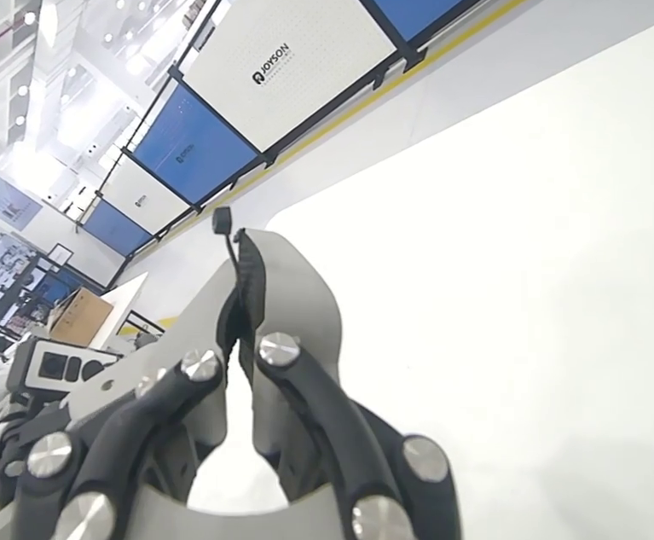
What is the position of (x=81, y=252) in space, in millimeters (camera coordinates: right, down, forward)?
(-2870, -205, 3995)

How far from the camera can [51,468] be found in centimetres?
6.2

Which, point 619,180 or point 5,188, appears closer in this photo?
point 619,180

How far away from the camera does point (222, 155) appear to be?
10.843 feet

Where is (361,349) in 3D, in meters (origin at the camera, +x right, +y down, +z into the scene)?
(0.027, 0.073, 0.363)

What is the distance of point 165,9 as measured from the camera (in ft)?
16.20

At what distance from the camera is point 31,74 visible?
4338mm

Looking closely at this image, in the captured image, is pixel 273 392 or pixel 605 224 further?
pixel 605 224

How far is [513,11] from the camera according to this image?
1958 mm

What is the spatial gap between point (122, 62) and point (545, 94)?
6.09 meters

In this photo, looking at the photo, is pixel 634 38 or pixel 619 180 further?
pixel 634 38

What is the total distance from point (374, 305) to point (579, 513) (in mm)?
209

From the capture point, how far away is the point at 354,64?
2469 millimetres

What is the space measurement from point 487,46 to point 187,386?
2317mm

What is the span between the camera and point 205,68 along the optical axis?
2690 millimetres

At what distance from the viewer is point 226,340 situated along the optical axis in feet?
0.33

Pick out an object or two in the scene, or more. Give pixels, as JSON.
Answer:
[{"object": "zip tie", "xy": [222, 222]}]

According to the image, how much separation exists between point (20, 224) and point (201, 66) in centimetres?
267.5
